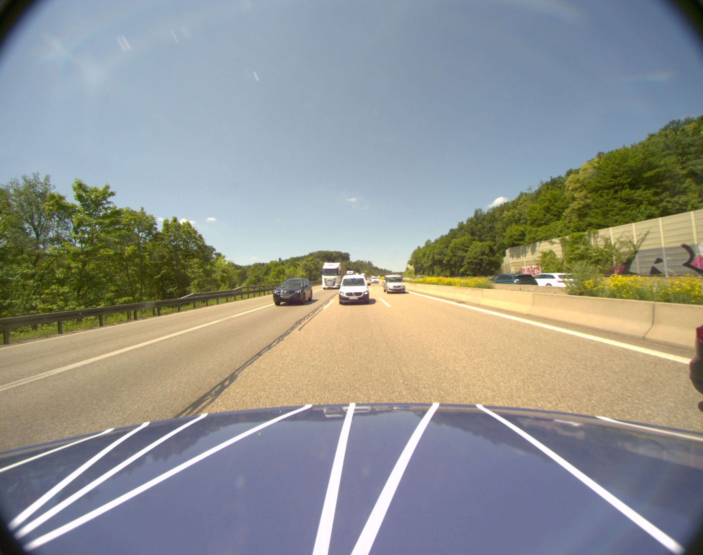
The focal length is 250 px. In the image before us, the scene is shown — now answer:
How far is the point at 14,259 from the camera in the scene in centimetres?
1631

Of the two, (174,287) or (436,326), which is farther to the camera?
(174,287)

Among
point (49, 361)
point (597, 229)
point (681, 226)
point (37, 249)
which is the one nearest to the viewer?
point (49, 361)

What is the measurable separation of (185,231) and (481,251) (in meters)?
54.8

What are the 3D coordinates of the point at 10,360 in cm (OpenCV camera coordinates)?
(-811, 190, 586)

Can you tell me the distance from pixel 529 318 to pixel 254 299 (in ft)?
66.1

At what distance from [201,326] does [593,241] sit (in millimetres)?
37129

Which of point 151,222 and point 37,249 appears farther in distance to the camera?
point 151,222

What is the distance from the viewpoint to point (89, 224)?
14.2 meters

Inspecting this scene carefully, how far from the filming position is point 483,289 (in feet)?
45.5

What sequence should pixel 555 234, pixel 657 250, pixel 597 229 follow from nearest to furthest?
pixel 657 250 → pixel 597 229 → pixel 555 234

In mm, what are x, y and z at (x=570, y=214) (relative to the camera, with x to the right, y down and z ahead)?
(27740, -8416, 31473)

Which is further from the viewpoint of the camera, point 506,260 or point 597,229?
point 506,260

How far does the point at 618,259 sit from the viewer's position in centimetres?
2460

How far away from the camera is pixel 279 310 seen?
13.5 meters

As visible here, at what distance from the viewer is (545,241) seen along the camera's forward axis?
1357 inches

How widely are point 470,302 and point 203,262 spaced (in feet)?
83.0

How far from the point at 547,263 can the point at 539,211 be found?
842 centimetres

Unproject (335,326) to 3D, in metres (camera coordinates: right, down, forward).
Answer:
(-0.59, 1.62, 8.55)

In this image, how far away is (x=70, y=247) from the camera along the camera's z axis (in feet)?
45.6

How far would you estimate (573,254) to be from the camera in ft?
95.6

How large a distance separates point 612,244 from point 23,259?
46.4 meters

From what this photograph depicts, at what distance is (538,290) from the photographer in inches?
443
